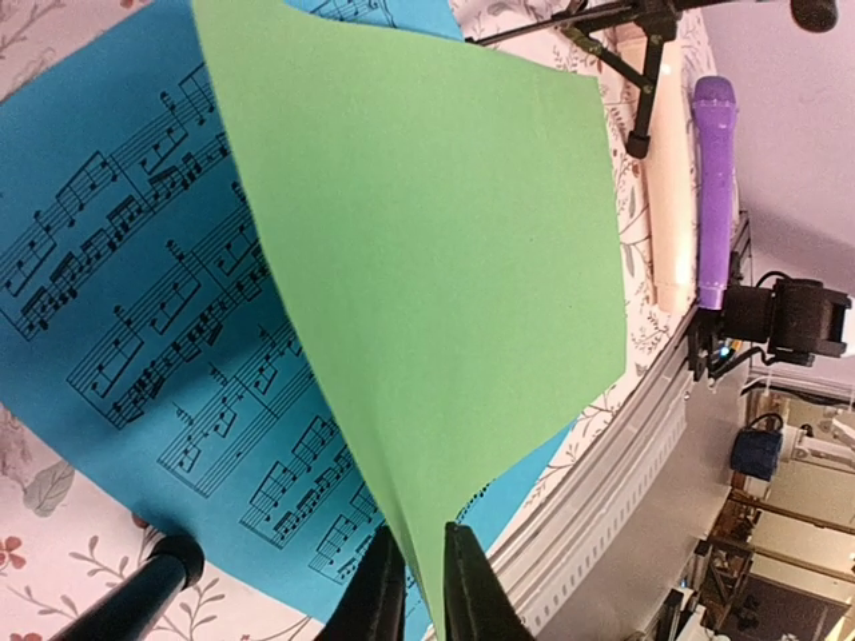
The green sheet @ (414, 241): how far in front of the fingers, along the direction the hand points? approximately 11.0 cm
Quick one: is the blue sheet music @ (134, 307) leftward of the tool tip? yes
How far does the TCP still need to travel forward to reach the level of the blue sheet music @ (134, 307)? approximately 4.5 cm
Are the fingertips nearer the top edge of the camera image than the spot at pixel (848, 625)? yes
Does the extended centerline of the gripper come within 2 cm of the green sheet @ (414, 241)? no
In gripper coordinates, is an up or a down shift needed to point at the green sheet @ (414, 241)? up
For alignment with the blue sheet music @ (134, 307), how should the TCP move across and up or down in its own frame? left: 8.8 cm; up: 3.8 cm
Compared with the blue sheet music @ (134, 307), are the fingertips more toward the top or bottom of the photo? bottom
